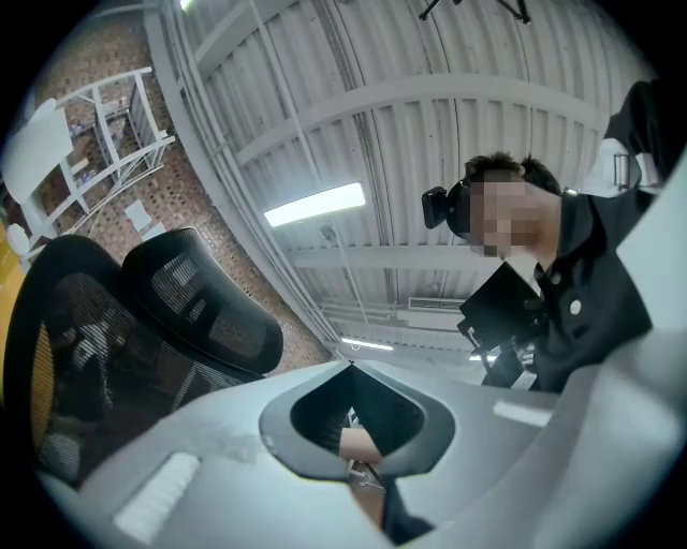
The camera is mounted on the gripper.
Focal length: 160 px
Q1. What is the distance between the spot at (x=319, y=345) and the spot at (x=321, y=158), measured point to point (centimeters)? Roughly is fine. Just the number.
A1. 405

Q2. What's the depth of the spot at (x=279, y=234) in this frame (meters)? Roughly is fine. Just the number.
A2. 2.60

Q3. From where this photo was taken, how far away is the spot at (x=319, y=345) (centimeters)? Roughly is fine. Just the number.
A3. 405

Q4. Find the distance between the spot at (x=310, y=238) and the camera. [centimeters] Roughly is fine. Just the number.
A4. 245

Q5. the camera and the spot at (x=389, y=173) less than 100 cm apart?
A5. no

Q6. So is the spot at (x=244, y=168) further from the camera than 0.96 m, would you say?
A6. yes

